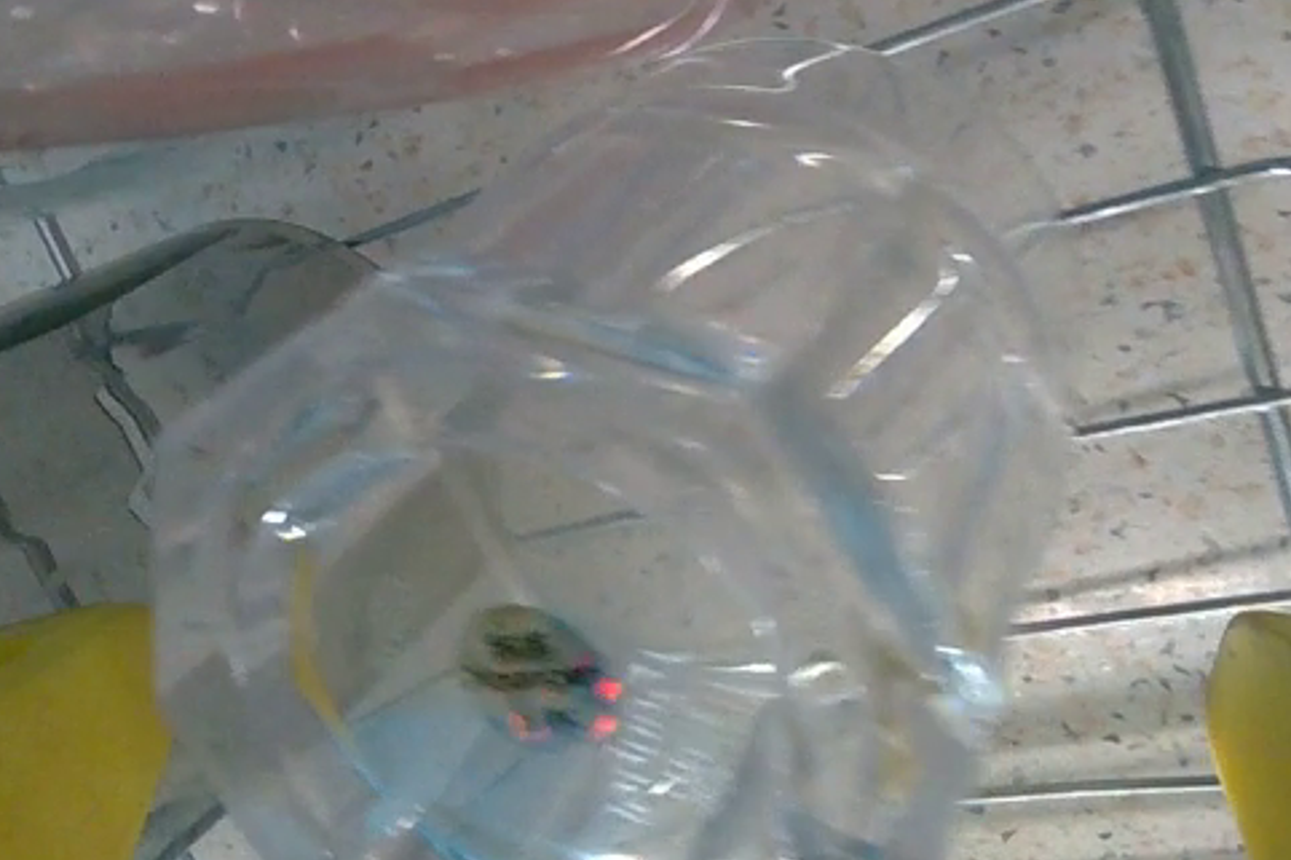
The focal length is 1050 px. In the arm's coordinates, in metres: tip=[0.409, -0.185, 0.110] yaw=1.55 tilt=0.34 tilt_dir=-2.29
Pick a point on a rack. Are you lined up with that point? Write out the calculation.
Rack: pixel (1206, 124)
Where the gripper would land: (828, 359)
Offset right in the image ≈ 0.055 m
Offset up in the image ≈ 0.040 m
Image right, in the arm's axes = (cos(yaw), sin(yaw)) = (cos(1.55), sin(1.55)) = (0.021, 1.000)
Image up, in the arm's axes = (-sin(yaw), cos(yaw)) = (-1.000, 0.021)
Move = offset right × image right + offset up × image up = 0.055 × (0.021, 1.000) + 0.040 × (-1.000, 0.021) = (-0.039, 0.056) m
Target = tip + move = (0.409, -0.185) + (-0.039, 0.056) = (0.370, -0.129) m
Distance to move = √((-0.039)² + 0.056²) = 0.068 m
Lined up (within 0.02 m)? 0.068 ≥ 0.02, so no
